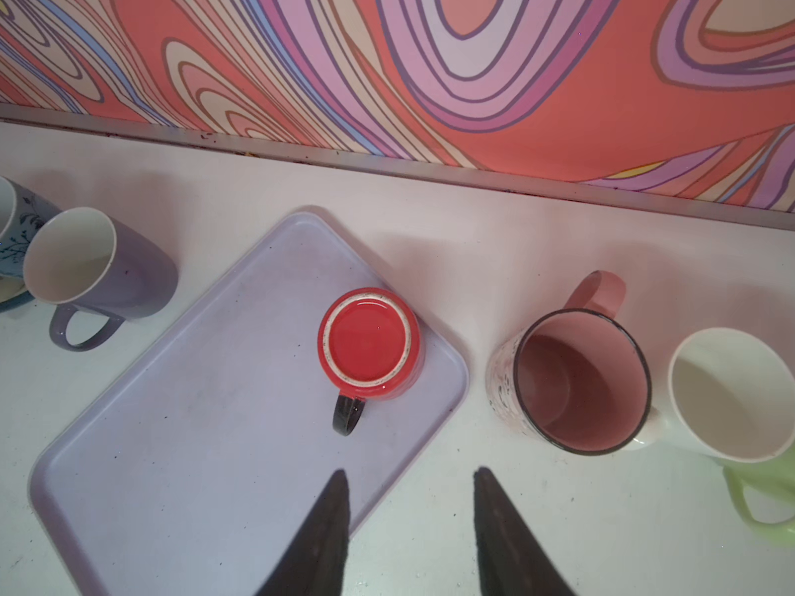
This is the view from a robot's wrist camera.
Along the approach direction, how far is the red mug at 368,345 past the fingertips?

15.6 cm

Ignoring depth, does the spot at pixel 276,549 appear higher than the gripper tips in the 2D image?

No

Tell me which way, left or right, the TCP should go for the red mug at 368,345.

Left

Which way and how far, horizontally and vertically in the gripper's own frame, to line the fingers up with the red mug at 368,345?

Left by 2.6 cm, down by 6.2 cm

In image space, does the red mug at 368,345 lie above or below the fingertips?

Above

